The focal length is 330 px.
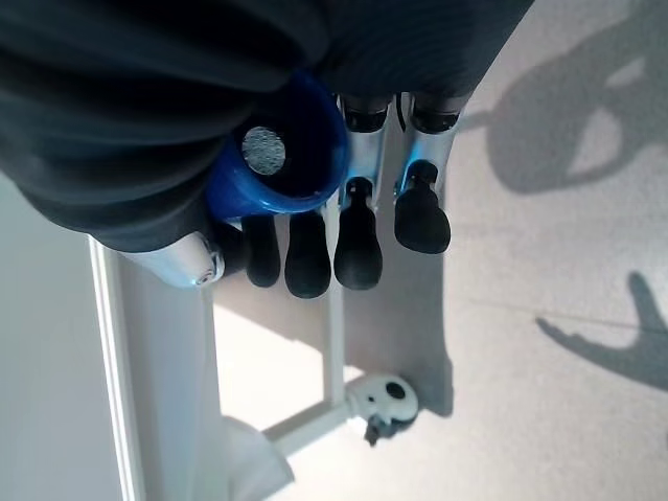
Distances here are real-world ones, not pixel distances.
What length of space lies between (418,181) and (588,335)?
0.497m

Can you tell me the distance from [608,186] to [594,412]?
31.5cm

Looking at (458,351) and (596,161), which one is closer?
(596,161)

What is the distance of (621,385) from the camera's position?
17.81 inches

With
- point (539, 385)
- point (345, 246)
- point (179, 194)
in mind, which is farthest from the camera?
point (539, 385)

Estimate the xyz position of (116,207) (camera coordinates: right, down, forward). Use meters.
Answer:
(-0.040, -0.008, 0.059)

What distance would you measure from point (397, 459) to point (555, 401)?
369 millimetres

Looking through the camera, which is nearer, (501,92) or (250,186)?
(250,186)

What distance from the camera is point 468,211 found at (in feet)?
1.877

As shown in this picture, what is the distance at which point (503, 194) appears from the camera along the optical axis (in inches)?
21.08

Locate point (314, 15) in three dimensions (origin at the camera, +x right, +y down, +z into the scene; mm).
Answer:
(-3, -38, 55)

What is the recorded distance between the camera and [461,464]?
614 mm

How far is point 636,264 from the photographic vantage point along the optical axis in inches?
17.26

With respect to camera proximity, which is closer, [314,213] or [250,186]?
[250,186]

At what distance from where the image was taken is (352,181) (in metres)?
0.133

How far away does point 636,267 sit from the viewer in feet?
1.439

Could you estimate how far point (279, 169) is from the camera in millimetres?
94

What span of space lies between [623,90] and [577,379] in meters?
0.391

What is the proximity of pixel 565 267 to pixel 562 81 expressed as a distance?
0.256 meters

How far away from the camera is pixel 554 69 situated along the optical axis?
478mm

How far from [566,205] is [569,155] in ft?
0.225

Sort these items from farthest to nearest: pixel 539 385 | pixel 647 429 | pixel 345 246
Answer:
pixel 539 385, pixel 647 429, pixel 345 246

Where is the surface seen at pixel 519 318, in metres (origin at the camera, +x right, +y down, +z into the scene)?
(0.293, 0.108, 0.534)
